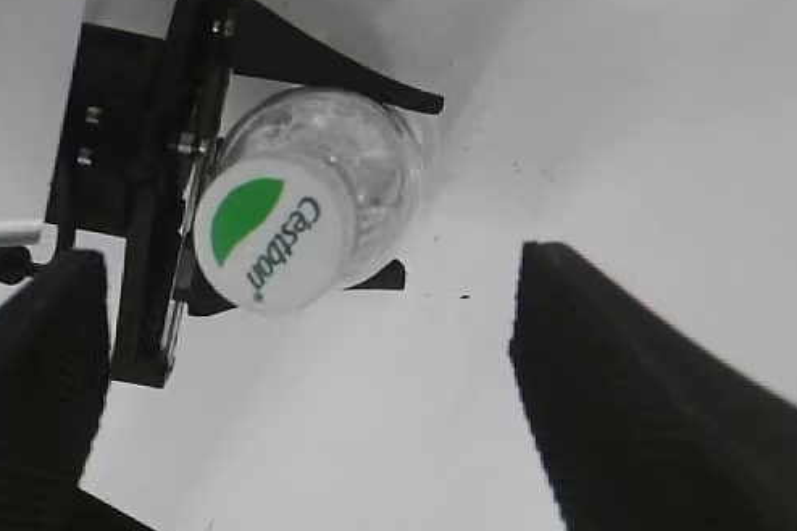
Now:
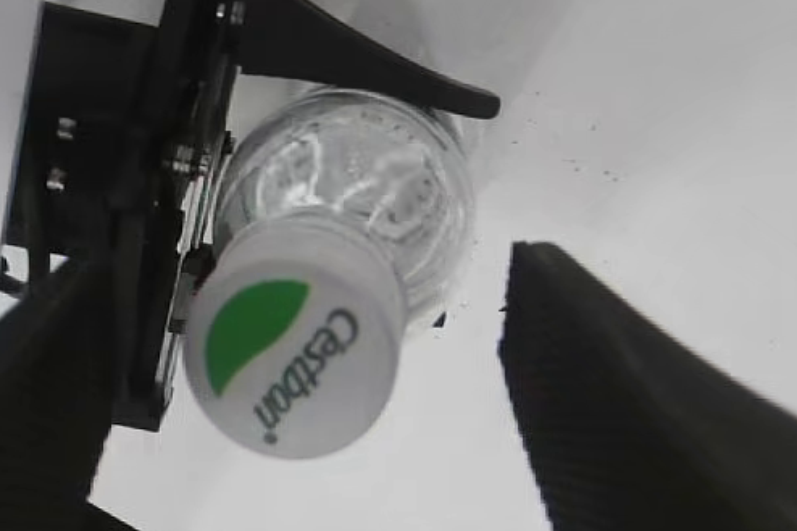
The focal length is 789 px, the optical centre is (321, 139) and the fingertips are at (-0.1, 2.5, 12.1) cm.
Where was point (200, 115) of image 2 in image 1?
[199, 114]
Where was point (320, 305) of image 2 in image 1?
[293, 196]
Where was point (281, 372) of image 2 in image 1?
[266, 245]
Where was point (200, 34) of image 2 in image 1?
[199, 47]
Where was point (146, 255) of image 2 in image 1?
[155, 227]
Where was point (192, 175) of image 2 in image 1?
[193, 155]
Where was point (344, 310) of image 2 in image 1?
[310, 198]
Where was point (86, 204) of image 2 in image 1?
[107, 181]
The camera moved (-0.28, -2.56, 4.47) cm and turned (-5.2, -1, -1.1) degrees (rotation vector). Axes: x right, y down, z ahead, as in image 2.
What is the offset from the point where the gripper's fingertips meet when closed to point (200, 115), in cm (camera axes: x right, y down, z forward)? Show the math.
Same point in image 1: (199, 114)
Lens distortion: small
With the camera's turn undone = (199, 114) rotated by (5.2, 1, 1.1) degrees = (213, 40)
Disparity in y = 40 - 115 = -75 px
Pixels from centre = 40 - 139 = -99 px
Depth = (focal length * move down - pixels from centre * move ahead) / disparity = (789 * (-2.56) - (-99) * 4.47) / (-75) = (-2019.84 - (-442.53)) / (-75) = -1577.31 / (-75) = 21.0 cm
Right of the camera = (x - centre x) * depth / focal length = (200 - 321) * 21.0 / 789 = -3.2 cm
Down from the camera = (y - centre y) * depth / focal length = (115 - 139) * 21.0 / 789 = -0.6 cm
From the fingertips = (right, down, depth) - fingertips = (-3.2, -0.6, 21.0) - (-0.1, 2.5, 12.1) = (-3.1, -3.1, 8.9) cm
Between the fingers? no
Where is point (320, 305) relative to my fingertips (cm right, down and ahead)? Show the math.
Same point in image 1: (293, 196)
Lens distortion: small
With the camera's turn undone = (293, 196) rotated by (5.2, 1, 1.1) degrees = (306, 124)
Disparity in y = 124 - 305 = -181 px
Pixels from centre = 124 - 139 = -15 px
Depth = (focal length * move down - pixels from centre * move ahead) / disparity = (789 * (-2.56) - (-15) * 4.47) / (-181) = (-2019.84 - (-67.05)) / (-181) = -1952.79 / (-181) = 10.8 cm
Right of the camera = (x - centre x) * depth / focal length = (320 - 321) * 10.8 / 789 = 0.0 cm
Down from the camera = (y - centre y) * depth / focal length = (305 - 139) * 10.8 / 789 = 2.3 cm
From the fingertips = (right, down, depth) - fingertips = (0.0, 2.3, 10.8) - (-0.1, 2.5, 12.1) = (0.1, -0.2, -1.3) cm
Between the fingers? yes
